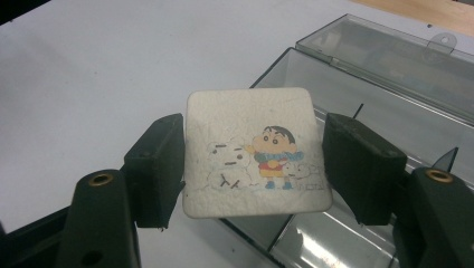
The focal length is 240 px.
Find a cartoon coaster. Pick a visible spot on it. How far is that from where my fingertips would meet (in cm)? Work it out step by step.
Where the fingertips would meet: pixel (255, 148), depth ~ 11.2 cm
Cartoon coaster: pixel (254, 164), depth ~ 8.7 cm
Ahead = object depth - fingertip depth = 8.7 - 11.2 = -2.5 cm
Right of the fingertips ~ -0.2 cm
Down from the fingertips ~ 0.5 cm
Straight-line distance = sqrt(ahead**2 + right**2 + down**2) = sqrt((-2.5)**2 + (-0.2)**2 + 0.5**2) = 2.6 cm
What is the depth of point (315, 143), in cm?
9.2
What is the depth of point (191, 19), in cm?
27.6
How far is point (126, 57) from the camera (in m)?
0.25
